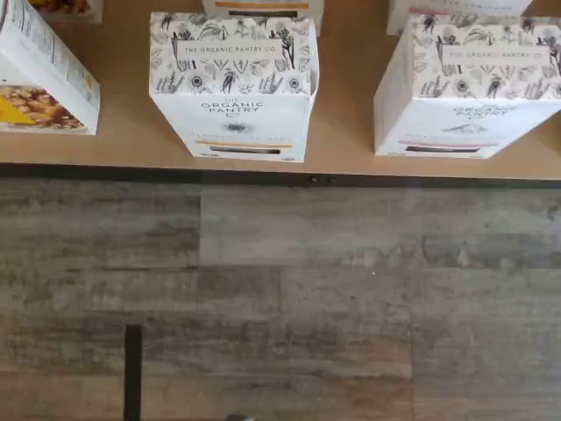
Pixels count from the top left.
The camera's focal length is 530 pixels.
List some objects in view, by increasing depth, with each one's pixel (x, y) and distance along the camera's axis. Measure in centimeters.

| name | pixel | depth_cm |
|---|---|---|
| white patterned box | [239, 88] | 38.7 |
| white patterned box | [466, 86] | 38.9 |

